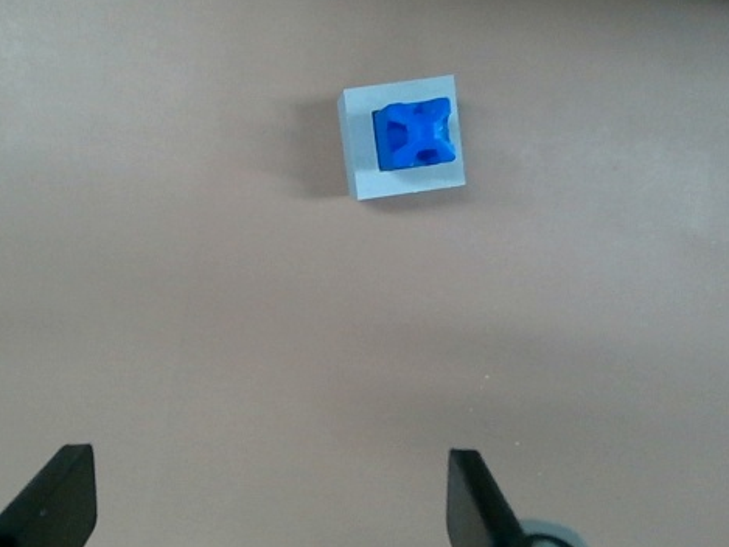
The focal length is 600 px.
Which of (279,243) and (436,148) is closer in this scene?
(436,148)

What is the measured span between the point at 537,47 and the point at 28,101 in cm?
47.4

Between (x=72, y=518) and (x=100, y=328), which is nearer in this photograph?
(x=72, y=518)

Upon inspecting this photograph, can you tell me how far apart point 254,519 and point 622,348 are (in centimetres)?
40.5

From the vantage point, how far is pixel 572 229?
1.958ft

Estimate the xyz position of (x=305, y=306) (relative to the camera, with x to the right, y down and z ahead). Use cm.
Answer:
(-5.7, 3.2, 57.5)

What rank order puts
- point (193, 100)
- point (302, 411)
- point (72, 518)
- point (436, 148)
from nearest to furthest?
point (72, 518) → point (436, 148) → point (193, 100) → point (302, 411)

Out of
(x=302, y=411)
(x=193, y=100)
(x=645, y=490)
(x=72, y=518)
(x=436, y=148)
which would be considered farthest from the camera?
(x=645, y=490)

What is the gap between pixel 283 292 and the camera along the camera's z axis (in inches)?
22.45

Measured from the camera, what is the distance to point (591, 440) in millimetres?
631

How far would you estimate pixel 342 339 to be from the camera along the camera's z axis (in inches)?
22.99

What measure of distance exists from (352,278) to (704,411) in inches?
15.31

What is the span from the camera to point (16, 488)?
0.565m

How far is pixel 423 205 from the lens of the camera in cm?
57.5

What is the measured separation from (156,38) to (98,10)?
0.185 ft

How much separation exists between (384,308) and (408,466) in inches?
6.41

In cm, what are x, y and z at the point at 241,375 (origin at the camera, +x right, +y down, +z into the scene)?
(-11.9, 9.8, 57.7)

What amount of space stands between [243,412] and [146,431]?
95mm

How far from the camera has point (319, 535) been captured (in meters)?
0.609

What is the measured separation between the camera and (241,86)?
0.537 metres

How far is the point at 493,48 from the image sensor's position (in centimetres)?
56.1

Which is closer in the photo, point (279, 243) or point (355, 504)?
point (279, 243)

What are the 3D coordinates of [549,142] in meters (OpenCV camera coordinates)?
(0.176, -0.126, 0.581)
